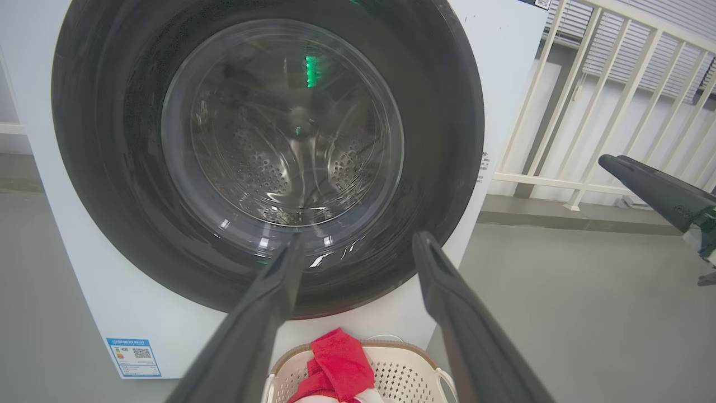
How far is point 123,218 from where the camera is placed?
0.325 metres

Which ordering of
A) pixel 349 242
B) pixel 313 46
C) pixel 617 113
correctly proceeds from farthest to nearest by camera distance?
pixel 617 113 → pixel 349 242 → pixel 313 46

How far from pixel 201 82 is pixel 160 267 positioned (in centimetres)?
24.3

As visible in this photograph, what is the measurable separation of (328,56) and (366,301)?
1.161 ft

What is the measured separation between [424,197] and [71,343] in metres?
0.798

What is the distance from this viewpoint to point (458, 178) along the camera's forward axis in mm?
371

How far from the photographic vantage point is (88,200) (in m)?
0.307

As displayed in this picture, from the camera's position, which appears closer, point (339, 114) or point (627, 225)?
point (339, 114)

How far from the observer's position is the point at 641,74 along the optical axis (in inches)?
52.35

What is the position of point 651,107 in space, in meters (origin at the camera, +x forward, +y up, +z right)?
(1.421, 0.610, 1.613)

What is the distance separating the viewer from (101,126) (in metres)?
0.283

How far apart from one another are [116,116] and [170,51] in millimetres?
94

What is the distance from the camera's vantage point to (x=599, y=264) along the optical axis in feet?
4.089

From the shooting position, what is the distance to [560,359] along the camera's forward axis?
2.380ft

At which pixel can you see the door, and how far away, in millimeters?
(101,168), 297 millimeters

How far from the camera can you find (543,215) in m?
1.535

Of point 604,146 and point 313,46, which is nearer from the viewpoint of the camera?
point 313,46

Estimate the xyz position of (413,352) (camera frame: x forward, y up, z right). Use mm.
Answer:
(517, -257, 101)
